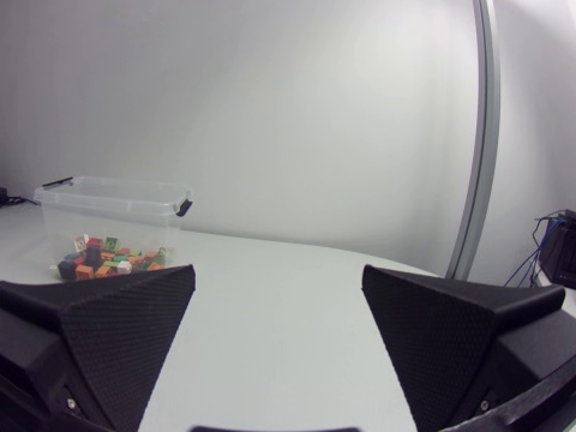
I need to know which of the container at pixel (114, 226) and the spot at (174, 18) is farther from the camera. spot at (174, 18)
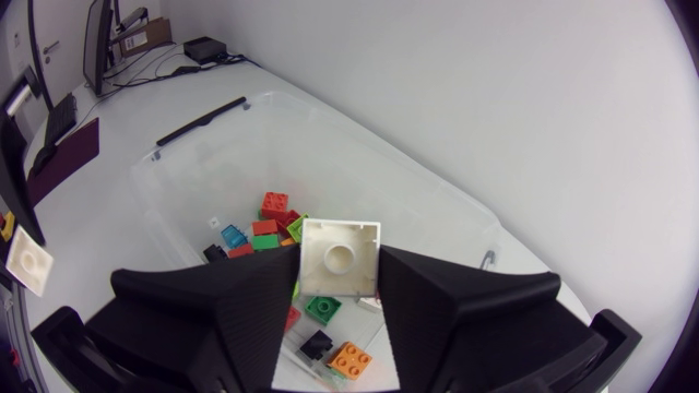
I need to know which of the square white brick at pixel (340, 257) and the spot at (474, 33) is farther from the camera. spot at (474, 33)
